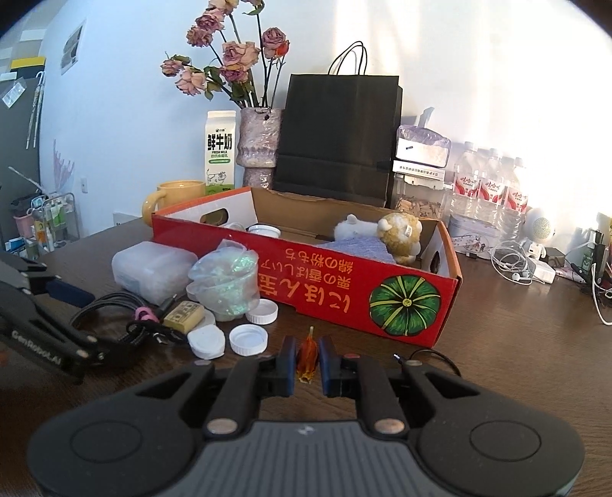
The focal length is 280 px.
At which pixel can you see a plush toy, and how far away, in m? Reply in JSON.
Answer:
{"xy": [398, 233], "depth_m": 0.318}

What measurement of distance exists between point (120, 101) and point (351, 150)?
44.06 inches

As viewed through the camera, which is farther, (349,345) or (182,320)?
(349,345)

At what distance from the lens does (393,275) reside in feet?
0.710

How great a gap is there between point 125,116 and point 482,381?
1.409 m

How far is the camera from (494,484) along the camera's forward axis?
3.2 centimetres

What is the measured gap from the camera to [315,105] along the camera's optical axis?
21.02 inches

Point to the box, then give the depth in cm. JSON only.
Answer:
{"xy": [314, 287], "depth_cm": 24.7}

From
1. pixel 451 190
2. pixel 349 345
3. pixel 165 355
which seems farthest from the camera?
pixel 451 190

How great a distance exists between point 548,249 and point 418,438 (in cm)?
70.6

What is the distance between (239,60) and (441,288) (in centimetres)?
57.9

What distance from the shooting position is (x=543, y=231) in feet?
1.499

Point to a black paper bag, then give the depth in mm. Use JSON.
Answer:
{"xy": [339, 134], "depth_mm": 538}

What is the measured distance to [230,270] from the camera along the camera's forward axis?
0.739 feet

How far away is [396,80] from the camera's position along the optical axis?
434mm

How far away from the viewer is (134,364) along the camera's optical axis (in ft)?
0.590

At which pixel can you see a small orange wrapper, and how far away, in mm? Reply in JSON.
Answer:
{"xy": [308, 354], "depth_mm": 125}

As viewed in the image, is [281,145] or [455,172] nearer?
[455,172]

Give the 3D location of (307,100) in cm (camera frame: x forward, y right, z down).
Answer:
(53.5, 0.0, -38.2)

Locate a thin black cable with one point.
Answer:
(445, 358)

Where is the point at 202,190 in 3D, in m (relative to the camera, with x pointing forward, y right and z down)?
(0.480, -0.191, -0.155)

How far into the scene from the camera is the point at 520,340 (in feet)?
0.815
